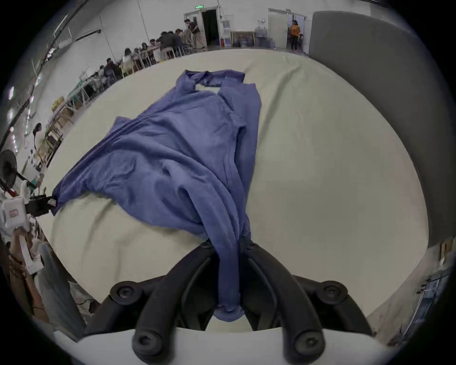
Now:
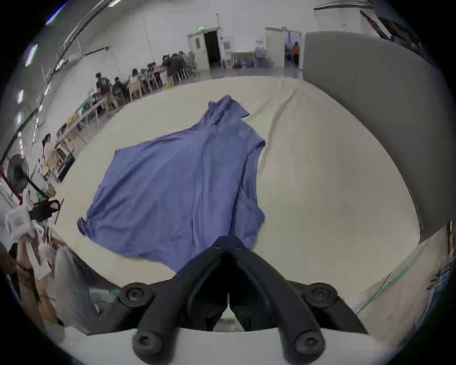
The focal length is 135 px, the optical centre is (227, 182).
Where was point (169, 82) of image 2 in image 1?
[163, 58]
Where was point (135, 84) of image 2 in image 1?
[127, 63]
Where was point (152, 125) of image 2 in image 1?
[134, 96]
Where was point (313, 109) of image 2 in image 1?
[324, 83]
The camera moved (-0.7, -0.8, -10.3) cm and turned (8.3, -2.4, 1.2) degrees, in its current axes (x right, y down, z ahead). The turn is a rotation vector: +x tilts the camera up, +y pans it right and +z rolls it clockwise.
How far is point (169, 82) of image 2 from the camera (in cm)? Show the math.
In image 1: (163, 58)
Lens distortion: too large to triangulate
Depth ≈ 353.0 cm
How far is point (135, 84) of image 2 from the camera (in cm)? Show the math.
In image 1: (127, 63)
Lens distortion: too large to triangulate
Depth ≈ 329.7 cm
